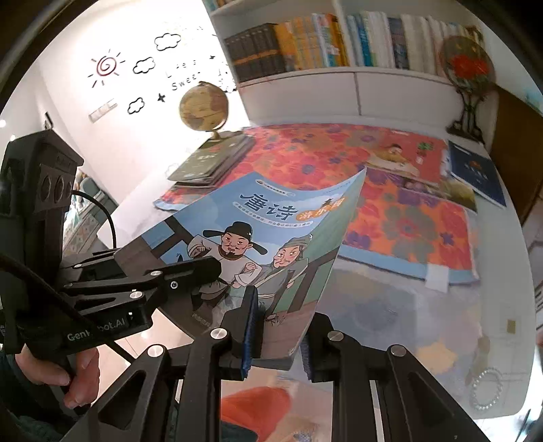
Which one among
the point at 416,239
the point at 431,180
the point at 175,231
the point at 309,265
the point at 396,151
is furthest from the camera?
the point at 396,151

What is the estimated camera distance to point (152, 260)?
13.6 centimetres

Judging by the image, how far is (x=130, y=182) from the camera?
134.3 cm

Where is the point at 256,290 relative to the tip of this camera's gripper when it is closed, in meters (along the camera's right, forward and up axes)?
(-0.011, -0.013, 0.008)

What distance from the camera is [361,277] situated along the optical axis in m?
0.249

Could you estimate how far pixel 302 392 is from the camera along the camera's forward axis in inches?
7.27

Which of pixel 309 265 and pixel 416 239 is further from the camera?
pixel 416 239

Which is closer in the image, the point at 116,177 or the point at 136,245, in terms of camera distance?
the point at 136,245

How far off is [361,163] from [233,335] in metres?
0.427

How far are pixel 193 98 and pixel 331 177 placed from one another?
541 millimetres

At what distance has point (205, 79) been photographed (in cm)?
159.8

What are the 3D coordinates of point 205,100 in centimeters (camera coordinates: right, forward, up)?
(-22.6, 55.1, 46.2)

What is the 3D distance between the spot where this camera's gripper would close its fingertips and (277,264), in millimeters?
33

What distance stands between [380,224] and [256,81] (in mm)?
750

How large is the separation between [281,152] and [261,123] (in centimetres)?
35.8

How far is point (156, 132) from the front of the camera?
54.76 inches

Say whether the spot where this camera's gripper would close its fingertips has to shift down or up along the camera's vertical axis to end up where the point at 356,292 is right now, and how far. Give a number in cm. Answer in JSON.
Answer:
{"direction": "down", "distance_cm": 2.7}

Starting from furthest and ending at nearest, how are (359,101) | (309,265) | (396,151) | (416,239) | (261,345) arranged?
(359,101), (396,151), (416,239), (309,265), (261,345)

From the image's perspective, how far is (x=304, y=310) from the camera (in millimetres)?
98

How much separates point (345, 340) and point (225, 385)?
0.209 meters

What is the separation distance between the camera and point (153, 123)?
4.401 feet

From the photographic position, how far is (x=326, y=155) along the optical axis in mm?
446

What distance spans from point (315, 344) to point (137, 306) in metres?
0.085

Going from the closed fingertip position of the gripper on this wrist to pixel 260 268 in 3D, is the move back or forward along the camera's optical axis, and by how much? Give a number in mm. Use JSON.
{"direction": "forward", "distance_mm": 28}

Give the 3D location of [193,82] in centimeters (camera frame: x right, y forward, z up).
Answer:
(-78.7, 150.6, 155.1)

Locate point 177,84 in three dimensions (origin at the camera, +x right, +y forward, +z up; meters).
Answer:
(-0.893, 1.373, 1.442)
